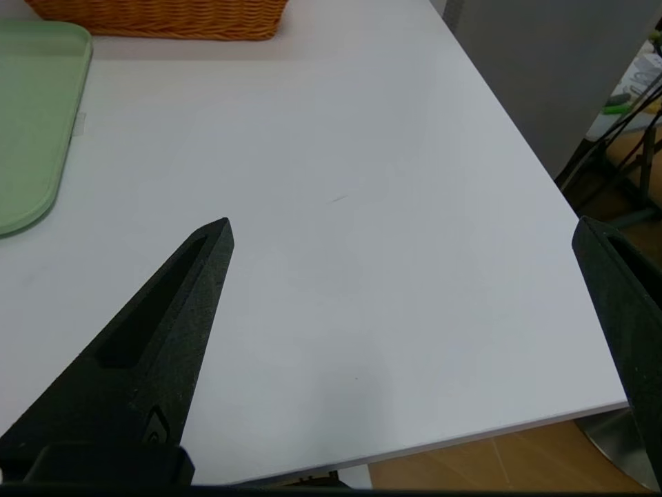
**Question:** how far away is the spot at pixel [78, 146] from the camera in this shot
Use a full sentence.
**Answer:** In this image, the depth of the spot at pixel [78, 146] is roughly 0.360 metres.

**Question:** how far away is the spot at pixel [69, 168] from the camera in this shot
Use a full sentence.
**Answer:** In this image, the depth of the spot at pixel [69, 168] is roughly 0.346 metres.

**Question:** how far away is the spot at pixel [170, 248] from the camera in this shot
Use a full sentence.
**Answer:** In this image, the depth of the spot at pixel [170, 248] is roughly 0.308 metres.

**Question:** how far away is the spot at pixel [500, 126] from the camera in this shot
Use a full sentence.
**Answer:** In this image, the depth of the spot at pixel [500, 126] is roughly 0.441 metres.

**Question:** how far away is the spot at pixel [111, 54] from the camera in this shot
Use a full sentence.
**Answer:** In this image, the depth of the spot at pixel [111, 54] is roughly 0.444 metres.

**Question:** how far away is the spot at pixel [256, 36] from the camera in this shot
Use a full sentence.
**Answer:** In this image, the depth of the spot at pixel [256, 36] is roughly 0.487 metres.

